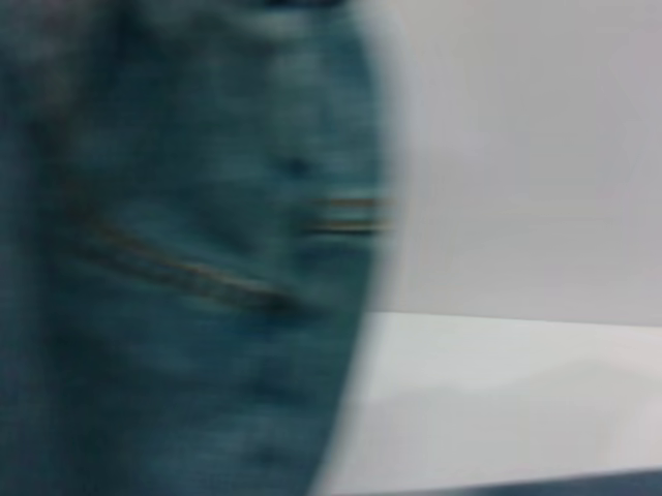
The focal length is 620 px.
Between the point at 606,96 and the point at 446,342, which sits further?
the point at 446,342

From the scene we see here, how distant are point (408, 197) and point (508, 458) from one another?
0.161 m

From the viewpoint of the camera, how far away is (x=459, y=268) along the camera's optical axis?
15.19 inches

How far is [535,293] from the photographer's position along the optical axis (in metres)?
0.369

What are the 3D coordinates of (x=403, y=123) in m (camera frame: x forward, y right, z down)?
(0.354, 0.037, -0.071)

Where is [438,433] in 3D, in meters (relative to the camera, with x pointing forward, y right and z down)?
(0.307, 0.049, 0.090)

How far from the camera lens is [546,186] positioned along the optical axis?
33.1cm

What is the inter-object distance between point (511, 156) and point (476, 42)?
61mm

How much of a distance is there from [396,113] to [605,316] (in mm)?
163

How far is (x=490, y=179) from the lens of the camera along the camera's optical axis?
1.130ft

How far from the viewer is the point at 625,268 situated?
0.333 m

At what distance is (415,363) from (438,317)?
1.89 inches

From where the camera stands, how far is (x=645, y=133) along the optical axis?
0.294 meters

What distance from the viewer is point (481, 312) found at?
1.297ft

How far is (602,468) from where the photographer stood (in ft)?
0.858

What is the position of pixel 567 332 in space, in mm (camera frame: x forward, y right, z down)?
(356, 129, 47)

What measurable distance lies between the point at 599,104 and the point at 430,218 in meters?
0.115

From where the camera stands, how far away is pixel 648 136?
29.4 cm

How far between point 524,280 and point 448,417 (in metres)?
0.100

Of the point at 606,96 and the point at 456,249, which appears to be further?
the point at 456,249
